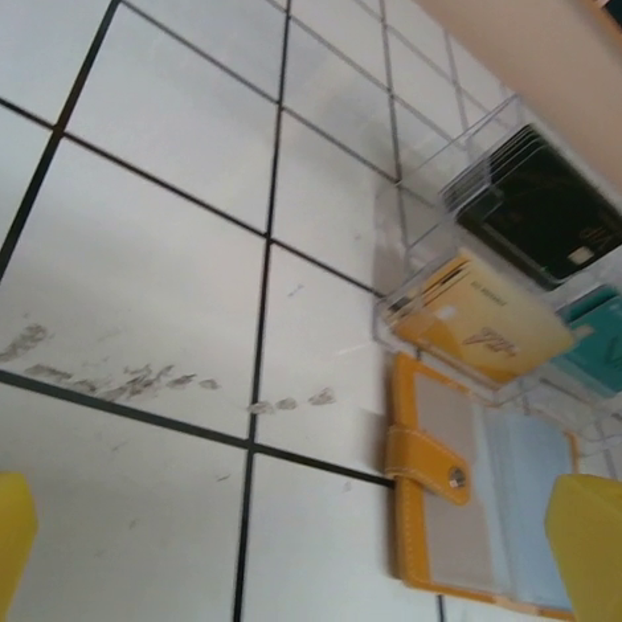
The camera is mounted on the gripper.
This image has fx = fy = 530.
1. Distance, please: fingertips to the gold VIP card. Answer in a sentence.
I'd put it at 0.194 meters.
